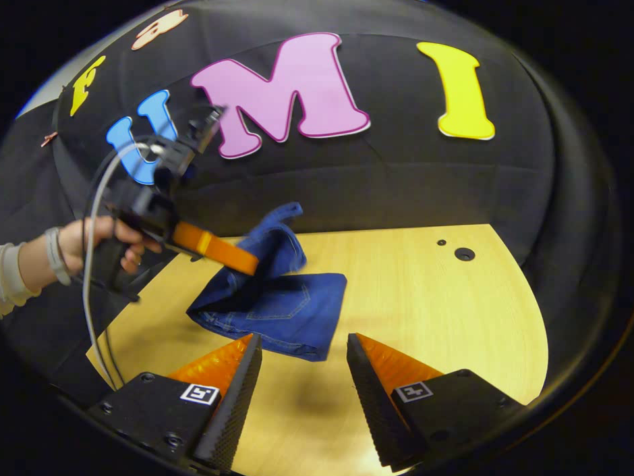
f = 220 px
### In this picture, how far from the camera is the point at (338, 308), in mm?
404 millimeters

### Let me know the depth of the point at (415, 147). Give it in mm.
409 millimeters

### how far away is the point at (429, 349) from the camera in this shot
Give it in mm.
283 millimeters

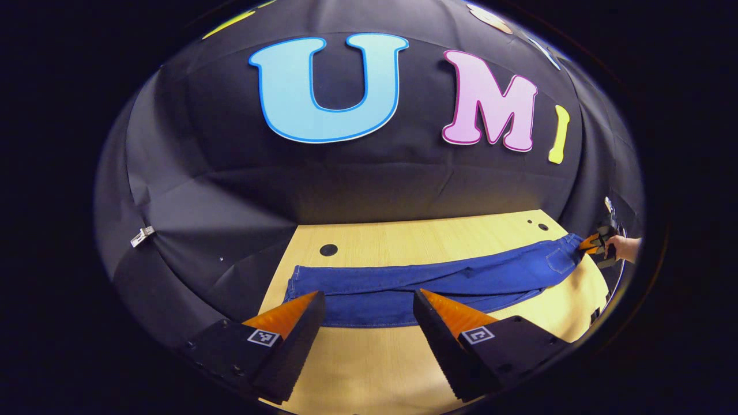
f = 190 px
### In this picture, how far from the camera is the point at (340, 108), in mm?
306 millimeters

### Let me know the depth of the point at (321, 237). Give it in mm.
594 millimeters

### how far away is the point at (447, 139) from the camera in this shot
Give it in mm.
364 millimeters

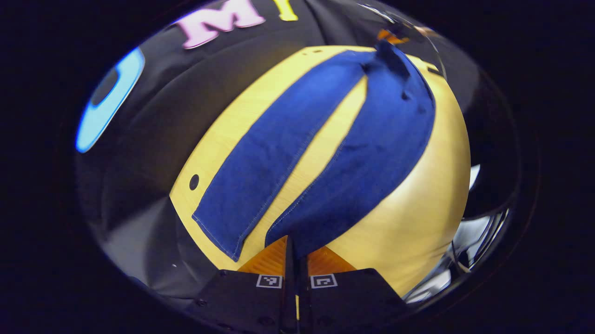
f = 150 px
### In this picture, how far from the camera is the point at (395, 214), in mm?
181 millimeters

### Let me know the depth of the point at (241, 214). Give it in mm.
263 millimeters

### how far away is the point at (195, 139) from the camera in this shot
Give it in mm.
430 millimeters

